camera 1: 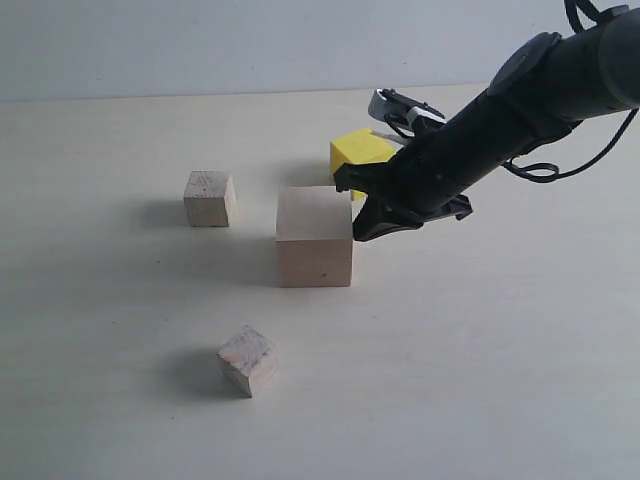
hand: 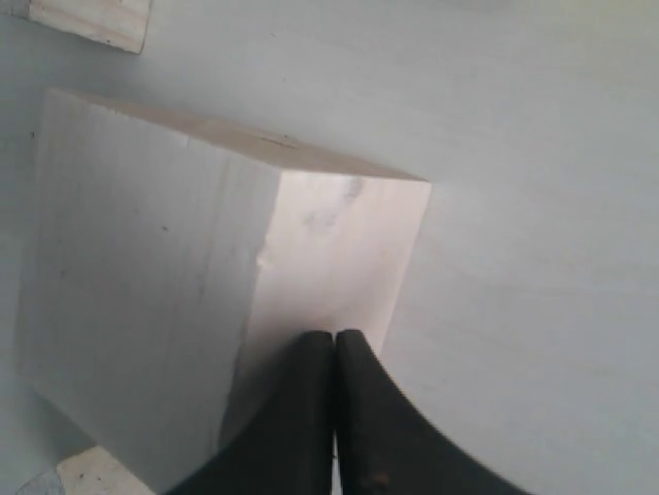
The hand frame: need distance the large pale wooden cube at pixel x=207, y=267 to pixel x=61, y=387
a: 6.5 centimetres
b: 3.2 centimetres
a

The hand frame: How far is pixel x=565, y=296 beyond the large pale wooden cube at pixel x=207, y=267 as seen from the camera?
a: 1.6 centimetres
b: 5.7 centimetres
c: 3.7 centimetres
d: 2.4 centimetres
c

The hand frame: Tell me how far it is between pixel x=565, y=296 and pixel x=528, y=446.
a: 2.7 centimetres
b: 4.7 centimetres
b

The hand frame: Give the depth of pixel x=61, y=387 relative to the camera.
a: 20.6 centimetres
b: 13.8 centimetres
b

